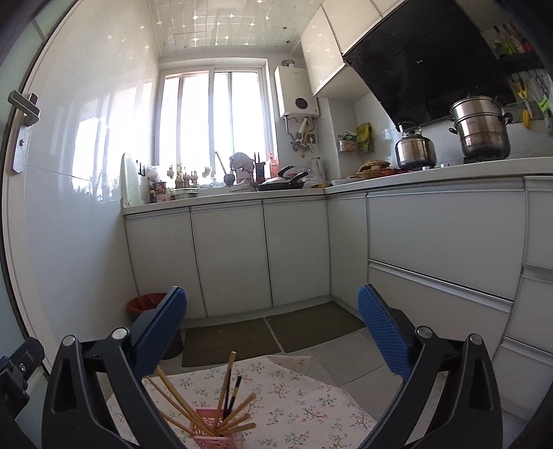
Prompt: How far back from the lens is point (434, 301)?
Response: 22.0 inches

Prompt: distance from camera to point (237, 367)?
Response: 19.1 inches

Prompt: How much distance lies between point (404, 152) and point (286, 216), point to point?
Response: 29.1 inches

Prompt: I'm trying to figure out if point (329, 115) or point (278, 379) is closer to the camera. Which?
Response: point (278, 379)

